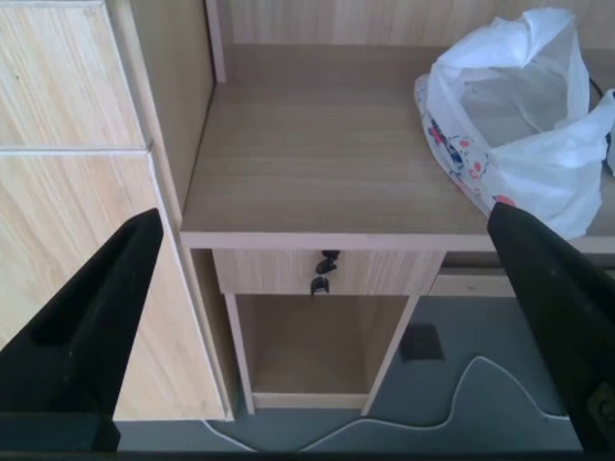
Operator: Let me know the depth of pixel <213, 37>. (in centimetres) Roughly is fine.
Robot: 60cm.
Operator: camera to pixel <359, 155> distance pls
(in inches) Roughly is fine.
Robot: 23in.
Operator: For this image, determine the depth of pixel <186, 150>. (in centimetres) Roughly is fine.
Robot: 49cm.
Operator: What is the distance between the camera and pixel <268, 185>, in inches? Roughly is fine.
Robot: 21in.
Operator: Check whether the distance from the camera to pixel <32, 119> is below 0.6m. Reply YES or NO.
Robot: YES.
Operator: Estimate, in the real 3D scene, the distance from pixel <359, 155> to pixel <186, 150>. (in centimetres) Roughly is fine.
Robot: 23cm.
